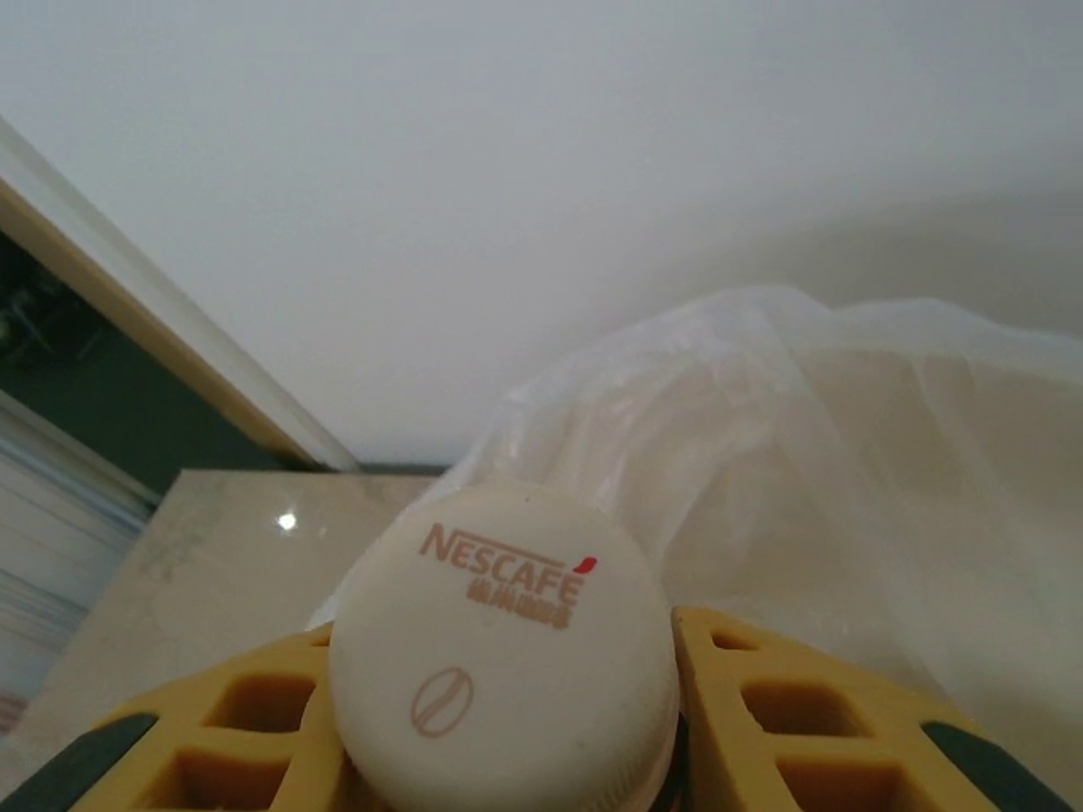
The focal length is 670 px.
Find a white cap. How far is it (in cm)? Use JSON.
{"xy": [505, 669], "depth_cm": 5.9}
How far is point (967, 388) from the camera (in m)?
0.170
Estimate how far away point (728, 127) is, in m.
0.300
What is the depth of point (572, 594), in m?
0.064
